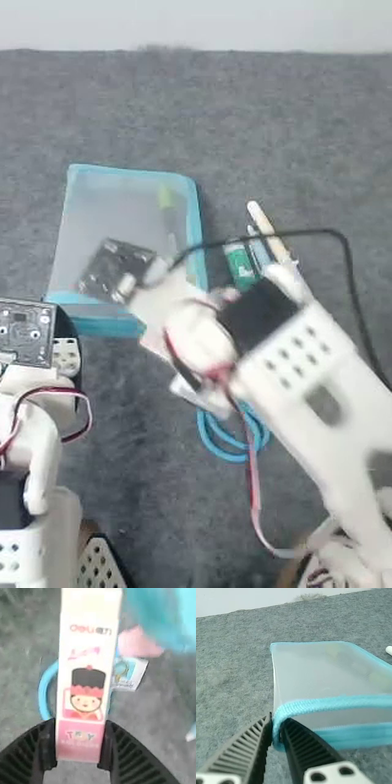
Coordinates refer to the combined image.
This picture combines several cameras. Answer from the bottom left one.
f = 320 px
depth from camera for point (54, 758) -> It's 12.3 centimeters away.
Report the depth value at the pink box at pixel (87, 688). -> It's roughly 11.0 centimeters from the lens.
Depth-wise, which is further back, point (170, 736) or point (72, 642)? -> Point (170, 736) is more distant.
Of point (125, 679) and point (69, 687), which sits deeper in the scene? -> Point (125, 679) is the more distant one.
What distance separates the pink box at pixel (87, 688) from point (125, 679)? -> Roughly 11.4 centimeters.
I want to know how far point (151, 699) is from the camera. -> Close to 22.8 centimeters.
